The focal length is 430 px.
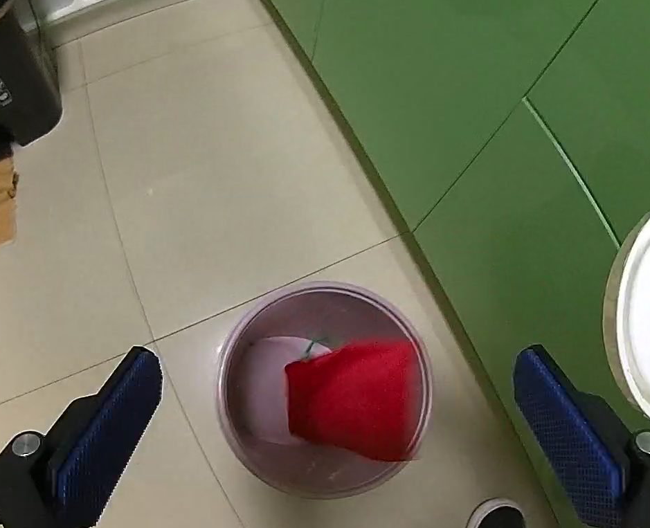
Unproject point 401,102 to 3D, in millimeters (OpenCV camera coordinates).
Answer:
(105, -221, 548)

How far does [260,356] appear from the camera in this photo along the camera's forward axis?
0.547m

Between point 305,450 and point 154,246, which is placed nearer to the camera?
point 305,450

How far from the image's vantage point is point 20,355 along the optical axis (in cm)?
60.3

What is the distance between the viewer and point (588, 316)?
38.2 cm

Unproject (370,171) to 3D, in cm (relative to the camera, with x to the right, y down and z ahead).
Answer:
(8.6, -17.5, 79.1)

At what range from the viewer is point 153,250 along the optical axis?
27.30 inches

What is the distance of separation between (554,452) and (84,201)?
0.814m

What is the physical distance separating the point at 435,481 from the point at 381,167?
539 mm

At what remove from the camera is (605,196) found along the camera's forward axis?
0.307 meters

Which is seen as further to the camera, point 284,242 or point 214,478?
point 284,242

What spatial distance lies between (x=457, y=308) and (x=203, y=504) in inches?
20.18

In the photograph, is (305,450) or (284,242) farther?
(284,242)

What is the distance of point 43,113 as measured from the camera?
0.693 metres

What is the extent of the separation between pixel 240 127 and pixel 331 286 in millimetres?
494

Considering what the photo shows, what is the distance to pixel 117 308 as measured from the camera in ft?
2.151

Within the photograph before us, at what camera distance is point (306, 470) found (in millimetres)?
448

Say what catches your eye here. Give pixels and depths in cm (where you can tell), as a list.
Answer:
- floor [196, 182]: 74.1 cm
- round bin [327, 486]: 36.9 cm
- red cloth bag [355, 400]
